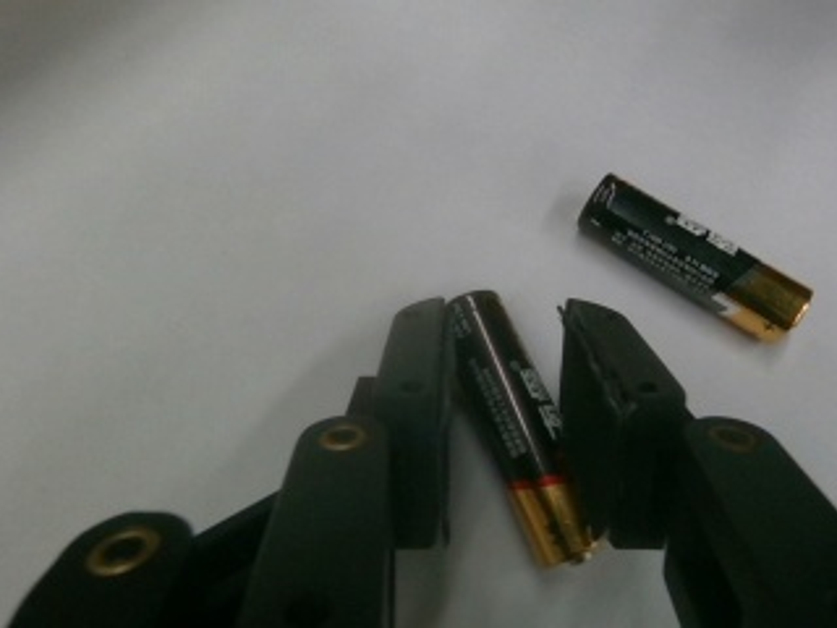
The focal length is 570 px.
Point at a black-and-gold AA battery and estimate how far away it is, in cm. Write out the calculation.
Position in the image: (736, 286)
Opposite edges: (593, 198), (796, 322)
Size in pixels = √((796 − 593)² + (322 − 198)²) = 238 px
Actual size ≈ 4.9 cm
Distance = focal length × actual size ÷ size in pixels = 570 × 4.9 ÷ 238 = 11.7 cm
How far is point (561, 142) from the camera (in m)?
0.148
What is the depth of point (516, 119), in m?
0.151
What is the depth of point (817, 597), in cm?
4.7
